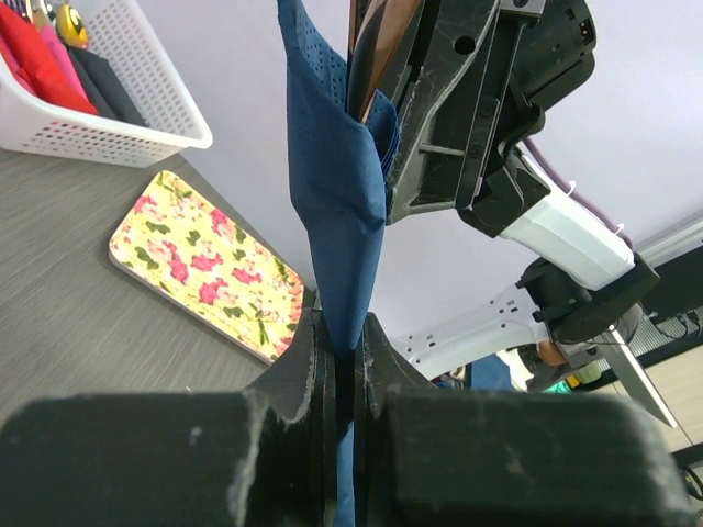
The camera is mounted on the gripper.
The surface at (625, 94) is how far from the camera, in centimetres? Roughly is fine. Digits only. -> 66
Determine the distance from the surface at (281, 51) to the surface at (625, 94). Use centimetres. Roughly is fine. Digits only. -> 54
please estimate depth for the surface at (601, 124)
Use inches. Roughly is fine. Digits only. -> 27
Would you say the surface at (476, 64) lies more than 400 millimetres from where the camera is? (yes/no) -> No.
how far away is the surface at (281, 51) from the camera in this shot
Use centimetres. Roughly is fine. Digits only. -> 67
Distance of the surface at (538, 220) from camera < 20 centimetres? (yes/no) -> No.
